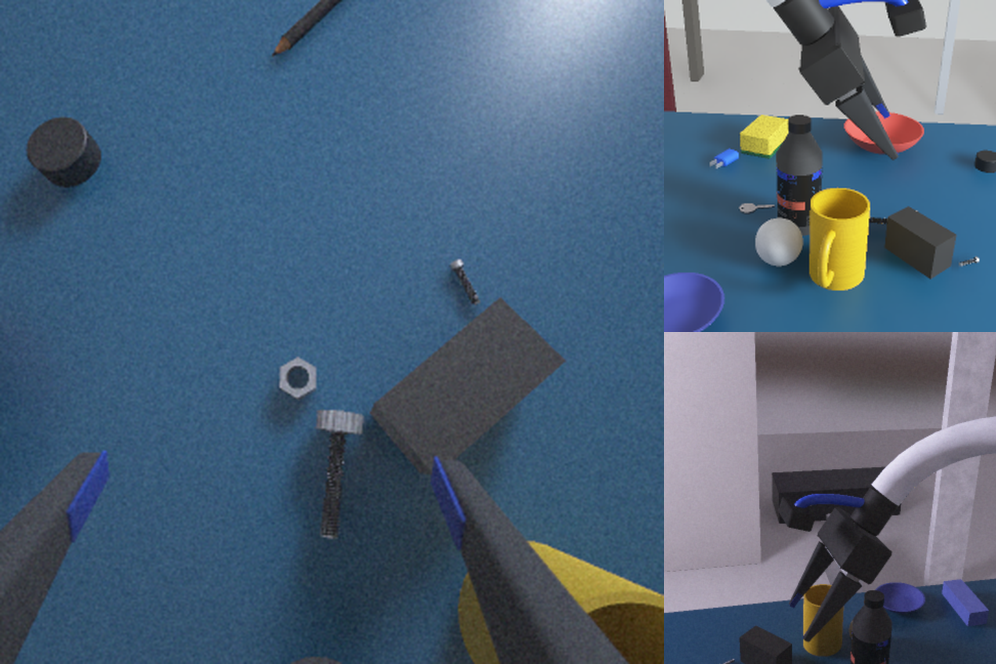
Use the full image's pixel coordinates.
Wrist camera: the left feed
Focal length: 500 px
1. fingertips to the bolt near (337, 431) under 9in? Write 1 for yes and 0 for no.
1
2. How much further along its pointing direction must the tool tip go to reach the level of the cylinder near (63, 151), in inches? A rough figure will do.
Close to 8in.
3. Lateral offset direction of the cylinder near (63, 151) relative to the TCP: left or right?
From what I can see, left.
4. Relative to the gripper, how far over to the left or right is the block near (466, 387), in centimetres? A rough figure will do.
My estimate is 8cm right.
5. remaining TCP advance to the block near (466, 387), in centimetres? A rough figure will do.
Around 8cm forward.
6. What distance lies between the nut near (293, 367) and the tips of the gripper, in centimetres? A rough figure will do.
Around 14cm to the nut near (293, 367).
